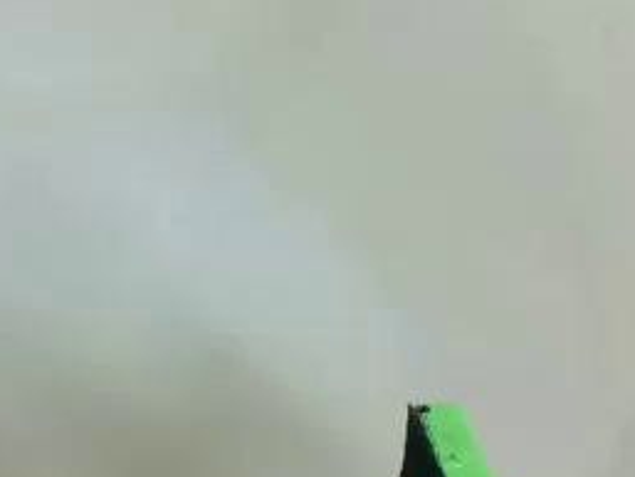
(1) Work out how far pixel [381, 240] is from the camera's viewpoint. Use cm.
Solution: 27.1 centimeters
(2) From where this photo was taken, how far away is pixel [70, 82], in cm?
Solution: 24.2 centimeters
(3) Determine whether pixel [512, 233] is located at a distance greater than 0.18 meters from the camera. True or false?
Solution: true
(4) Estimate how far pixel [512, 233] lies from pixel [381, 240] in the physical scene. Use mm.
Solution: 47 millimeters
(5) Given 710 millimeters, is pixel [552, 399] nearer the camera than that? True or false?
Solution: true
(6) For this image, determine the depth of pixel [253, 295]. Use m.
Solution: 0.257 meters
